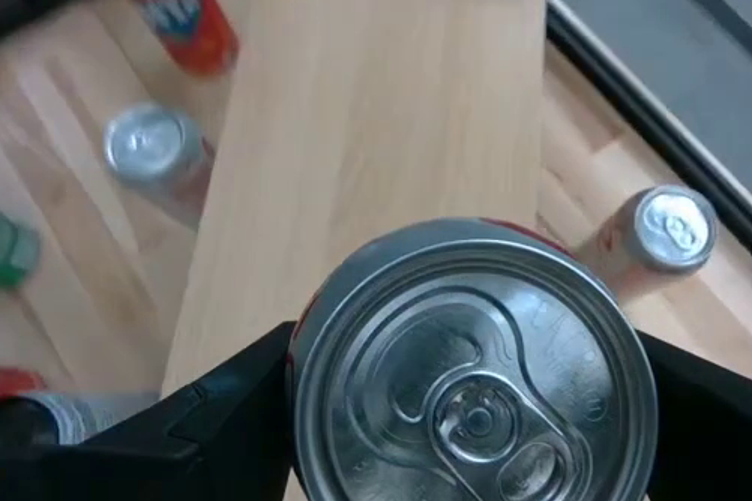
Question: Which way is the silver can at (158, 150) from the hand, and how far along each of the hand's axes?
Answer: 188 mm left, 13 mm up, 234 mm forward.

